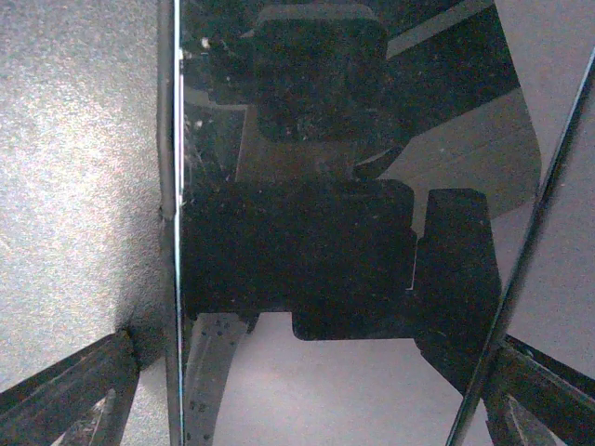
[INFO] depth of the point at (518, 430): 7.8 cm
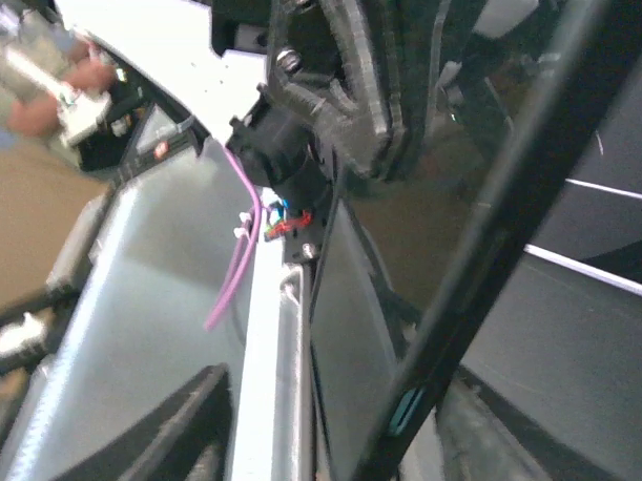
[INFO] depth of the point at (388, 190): 10.3 cm
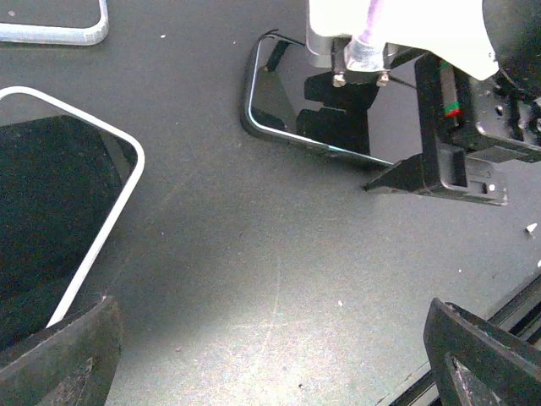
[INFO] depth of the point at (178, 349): 17.2 cm
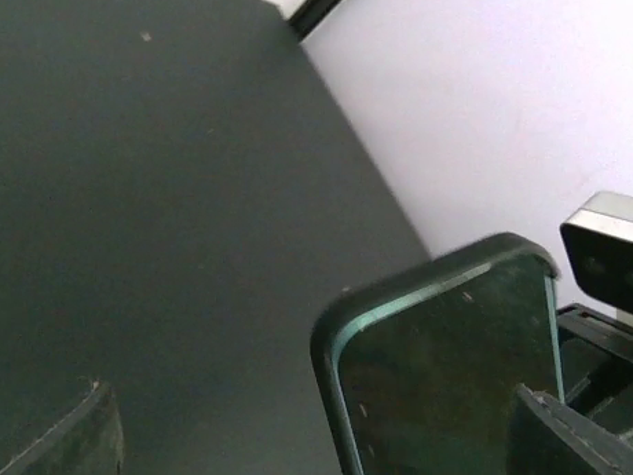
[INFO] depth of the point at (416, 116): 76.1 cm
